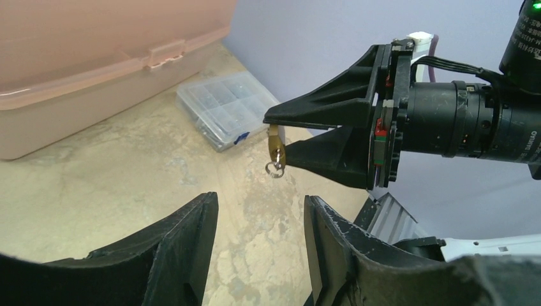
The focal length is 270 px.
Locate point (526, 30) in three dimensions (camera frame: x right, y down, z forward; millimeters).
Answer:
(141, -70, 153)

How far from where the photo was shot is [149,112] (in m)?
0.456

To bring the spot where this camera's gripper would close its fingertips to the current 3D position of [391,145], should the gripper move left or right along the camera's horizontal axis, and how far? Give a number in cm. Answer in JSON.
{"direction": "right", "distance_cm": 9.0}

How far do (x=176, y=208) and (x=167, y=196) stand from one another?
0.071ft

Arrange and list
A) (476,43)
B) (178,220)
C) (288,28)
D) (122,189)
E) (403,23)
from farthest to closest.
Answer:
(288,28) > (403,23) > (476,43) > (122,189) > (178,220)

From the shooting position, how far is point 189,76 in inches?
21.81

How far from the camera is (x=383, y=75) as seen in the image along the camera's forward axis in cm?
21.1

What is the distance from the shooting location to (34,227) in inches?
11.10

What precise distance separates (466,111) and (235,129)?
1.164 ft

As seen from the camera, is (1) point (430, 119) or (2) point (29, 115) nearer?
(1) point (430, 119)

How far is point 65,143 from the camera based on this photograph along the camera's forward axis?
352mm

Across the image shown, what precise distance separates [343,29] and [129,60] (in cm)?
45.3

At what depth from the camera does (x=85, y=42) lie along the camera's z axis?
0.911 ft

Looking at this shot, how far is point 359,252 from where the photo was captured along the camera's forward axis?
2.84 inches

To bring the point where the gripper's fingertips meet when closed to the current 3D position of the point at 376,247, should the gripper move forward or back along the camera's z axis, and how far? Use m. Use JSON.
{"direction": "back", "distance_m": 0.070}

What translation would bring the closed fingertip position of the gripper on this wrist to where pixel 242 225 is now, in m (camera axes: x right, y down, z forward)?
(-0.040, 0.083, 0.266)

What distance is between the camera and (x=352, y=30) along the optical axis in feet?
1.934

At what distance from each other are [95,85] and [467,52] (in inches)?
23.60

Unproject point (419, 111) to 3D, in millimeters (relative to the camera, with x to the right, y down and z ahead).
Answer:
(105, -32, 198)

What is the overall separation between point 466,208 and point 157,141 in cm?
64.0

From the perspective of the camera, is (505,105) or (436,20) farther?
(436,20)

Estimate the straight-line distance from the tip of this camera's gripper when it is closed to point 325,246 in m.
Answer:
0.061

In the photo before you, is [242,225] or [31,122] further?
[242,225]

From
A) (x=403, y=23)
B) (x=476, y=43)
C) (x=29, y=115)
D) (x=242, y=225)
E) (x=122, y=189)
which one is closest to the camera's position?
(x=29, y=115)

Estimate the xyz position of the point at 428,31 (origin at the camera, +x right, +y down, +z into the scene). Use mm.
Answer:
(294, -237, 518)

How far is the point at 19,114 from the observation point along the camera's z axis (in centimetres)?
25.8

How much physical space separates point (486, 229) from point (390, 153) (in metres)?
0.568
